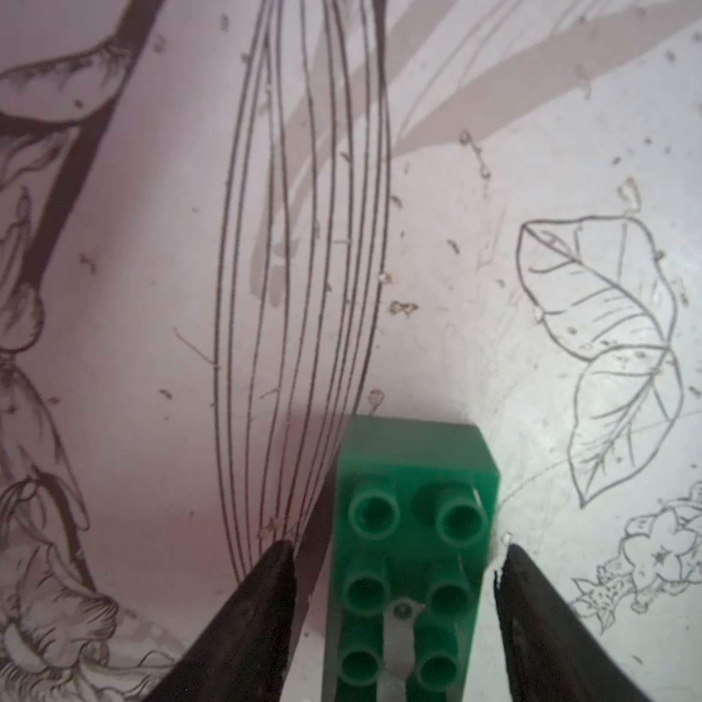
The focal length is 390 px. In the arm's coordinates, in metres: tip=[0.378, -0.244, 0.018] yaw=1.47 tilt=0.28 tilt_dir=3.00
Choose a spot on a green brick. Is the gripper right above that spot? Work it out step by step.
Green brick: at (408, 546)
Spot straight below the gripper: (400, 566)
Gap right in the picture: about 0.002 m
Gap up in the picture: about 0.017 m
Picture right, in the arm's axes = (cos(yaw), sin(yaw)) = (cos(1.47), sin(1.47)) = (0.101, 0.995)
Picture up, in the arm's axes = (-sin(yaw), cos(yaw)) = (-0.995, 0.101)
Move = gap right * picture right + gap up * picture up = 0.002 * (0.101, 0.995) + 0.017 * (-0.995, 0.101) = (-0.017, 0.004) m
Goal = tip + move = (0.378, -0.244) + (-0.017, 0.004) = (0.361, -0.240) m
Distance to move = sqrt((-0.017)^2 + 0.004^2) = 0.017 m
Lined up (within 0.02 m)? 0.017 < 0.02, so yes
